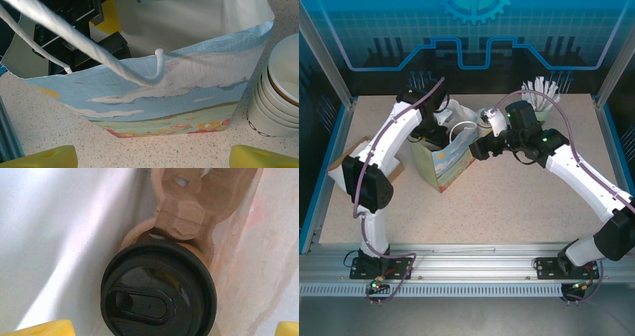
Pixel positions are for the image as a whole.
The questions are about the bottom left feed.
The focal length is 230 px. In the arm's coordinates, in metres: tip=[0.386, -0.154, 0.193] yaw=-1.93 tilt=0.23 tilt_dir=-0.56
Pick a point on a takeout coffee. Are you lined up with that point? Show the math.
Takeout coffee: pixel (157, 299)
Where the gripper would land: (170, 280)
Error right in the picture ≈ -0.008 m
Error up in the picture ≈ -0.015 m
Picture right, in the arm's axes = (cos(yaw), sin(yaw)) = (cos(-1.93), sin(-1.93)) = (-0.352, -0.936)
Picture up, in the arm's axes = (-sin(yaw), cos(yaw)) = (0.936, -0.352)
Move = error right × picture right + error up × picture up = -0.008 × (-0.352, -0.936) + (-0.015) × (0.936, -0.352) = (-0.011, 0.013) m
Goal = tip + move = (0.386, -0.154) + (-0.011, 0.013) = (0.375, -0.141) m
Distance to move = √((-0.011)² + 0.013²) = 0.017 m
Lined up (within 0.02 m)? 0.017 < 0.02, so yes
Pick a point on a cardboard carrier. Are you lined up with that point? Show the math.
Cardboard carrier: pixel (207, 168)
Where the gripper would land: (170, 280)
Error right in the picture ≈ 0.044 m
Error up in the picture ≈ 0.080 m
Picture right, in the arm's axes = (cos(yaw), sin(yaw)) = (cos(-1.93), sin(-1.93)) = (-0.352, -0.936)
Picture up, in the arm's axes = (-sin(yaw), cos(yaw)) = (0.936, -0.352)
Move = error right × picture right + error up × picture up = 0.044 × (-0.352, -0.936) + 0.080 × (0.936, -0.352) = (0.059, -0.069) m
Goal = tip + move = (0.386, -0.154) + (0.059, -0.069) = (0.445, -0.223) m
Distance to move = √(0.059² + (-0.069)²) = 0.091 m
Lined up (within 0.02 m)? 0.091 ≥ 0.02, so no
